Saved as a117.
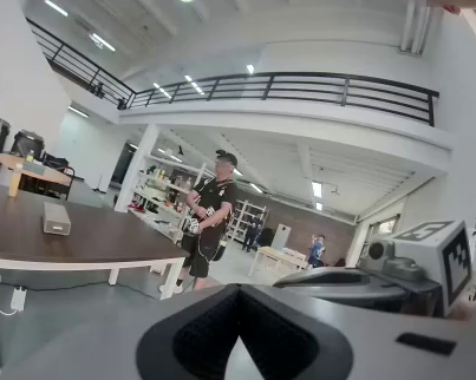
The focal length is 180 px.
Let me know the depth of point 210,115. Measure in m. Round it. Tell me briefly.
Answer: Depth: 3.0 metres.
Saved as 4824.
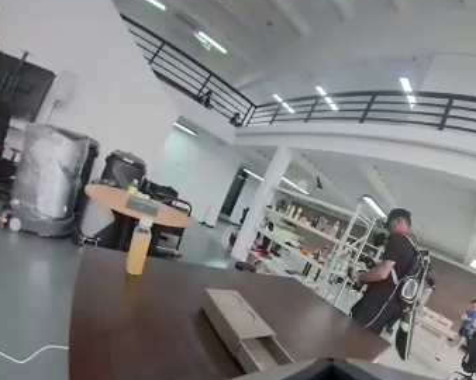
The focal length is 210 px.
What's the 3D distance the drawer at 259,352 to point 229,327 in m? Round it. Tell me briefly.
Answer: roughly 0.1 metres
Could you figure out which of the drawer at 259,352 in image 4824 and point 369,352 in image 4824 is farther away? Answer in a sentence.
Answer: Point 369,352 in image 4824 is deeper.
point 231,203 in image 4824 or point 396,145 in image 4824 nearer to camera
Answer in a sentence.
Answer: I'd say point 396,145 in image 4824.
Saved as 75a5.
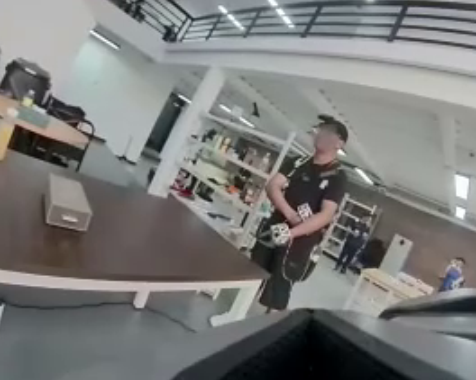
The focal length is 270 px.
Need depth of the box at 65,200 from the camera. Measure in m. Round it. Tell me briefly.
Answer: Approximately 0.8 metres.
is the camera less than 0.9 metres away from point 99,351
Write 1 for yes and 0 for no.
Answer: 0
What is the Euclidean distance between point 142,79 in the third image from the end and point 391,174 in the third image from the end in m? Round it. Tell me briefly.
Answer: Looks like 9.2 metres.
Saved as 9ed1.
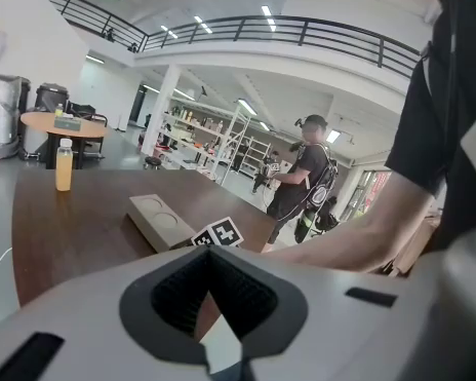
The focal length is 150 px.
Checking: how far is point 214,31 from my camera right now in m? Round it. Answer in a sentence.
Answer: It's about 2.4 metres away.
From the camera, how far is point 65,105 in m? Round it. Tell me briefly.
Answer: Looks like 1.5 metres.
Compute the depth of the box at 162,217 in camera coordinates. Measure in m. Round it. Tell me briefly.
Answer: Close to 0.5 metres.
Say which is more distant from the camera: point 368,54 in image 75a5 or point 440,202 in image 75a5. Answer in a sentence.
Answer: That's point 440,202 in image 75a5.
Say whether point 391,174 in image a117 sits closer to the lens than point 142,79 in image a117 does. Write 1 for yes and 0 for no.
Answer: 1
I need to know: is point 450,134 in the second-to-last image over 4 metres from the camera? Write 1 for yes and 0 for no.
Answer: 0
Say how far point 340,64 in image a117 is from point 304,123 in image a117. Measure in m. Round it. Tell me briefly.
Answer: 1.5 metres or so.
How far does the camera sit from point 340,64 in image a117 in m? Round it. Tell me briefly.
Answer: About 2.5 metres.
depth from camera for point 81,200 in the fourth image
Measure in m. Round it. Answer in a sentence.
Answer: I'd estimate 0.4 metres.
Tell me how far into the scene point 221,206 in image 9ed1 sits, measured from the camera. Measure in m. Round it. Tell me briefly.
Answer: 0.9 metres, roughly.
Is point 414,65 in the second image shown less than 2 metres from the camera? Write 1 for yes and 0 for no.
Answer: 0
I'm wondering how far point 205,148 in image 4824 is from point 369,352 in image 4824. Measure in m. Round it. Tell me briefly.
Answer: Somewhere around 6.8 metres.
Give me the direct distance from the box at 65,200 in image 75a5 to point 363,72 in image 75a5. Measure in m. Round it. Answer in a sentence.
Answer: That's roughly 2.6 metres.
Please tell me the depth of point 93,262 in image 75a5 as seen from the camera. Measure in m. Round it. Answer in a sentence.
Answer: The camera is 0.7 metres from point 93,262 in image 75a5.
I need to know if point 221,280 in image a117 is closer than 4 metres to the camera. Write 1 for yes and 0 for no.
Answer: 1
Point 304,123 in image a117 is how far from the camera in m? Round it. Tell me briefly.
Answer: Approximately 2.3 metres.
